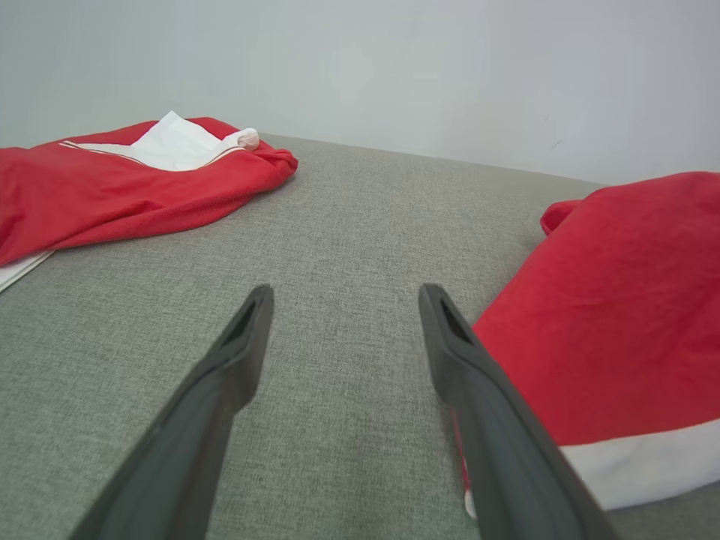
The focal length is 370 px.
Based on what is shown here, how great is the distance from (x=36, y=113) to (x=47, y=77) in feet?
0.249

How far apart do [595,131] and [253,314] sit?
65.0 cm

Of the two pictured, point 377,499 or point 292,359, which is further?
point 292,359

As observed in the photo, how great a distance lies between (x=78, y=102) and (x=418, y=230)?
66.6cm

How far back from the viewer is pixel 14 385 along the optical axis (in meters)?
0.150

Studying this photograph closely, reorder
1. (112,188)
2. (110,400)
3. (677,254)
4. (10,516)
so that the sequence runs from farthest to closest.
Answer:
(112,188) → (677,254) → (110,400) → (10,516)

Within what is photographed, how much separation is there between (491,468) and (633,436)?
146mm

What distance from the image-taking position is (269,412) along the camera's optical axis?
0.156 metres

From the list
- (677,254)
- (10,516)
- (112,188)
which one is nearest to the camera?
(10,516)

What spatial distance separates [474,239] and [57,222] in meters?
0.272

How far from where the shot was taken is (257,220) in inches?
10.19

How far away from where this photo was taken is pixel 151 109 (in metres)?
0.592

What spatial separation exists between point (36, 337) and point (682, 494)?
309 mm

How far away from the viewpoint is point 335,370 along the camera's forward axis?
0.572ft

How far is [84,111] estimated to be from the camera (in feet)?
1.972

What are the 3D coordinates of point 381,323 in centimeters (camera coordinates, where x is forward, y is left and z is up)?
(19.8, -1.2, -2.9)

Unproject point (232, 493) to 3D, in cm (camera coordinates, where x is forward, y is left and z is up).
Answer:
(13.3, 4.9, -8.6)

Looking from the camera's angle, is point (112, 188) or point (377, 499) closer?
point (377, 499)

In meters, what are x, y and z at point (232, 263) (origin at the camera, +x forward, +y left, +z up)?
(0.221, 0.079, 0.004)

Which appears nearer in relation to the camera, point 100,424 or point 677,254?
point 100,424

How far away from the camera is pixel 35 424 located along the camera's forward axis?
14.0cm

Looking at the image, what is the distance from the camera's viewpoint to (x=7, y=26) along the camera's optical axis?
53.4 cm

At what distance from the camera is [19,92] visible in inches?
23.12
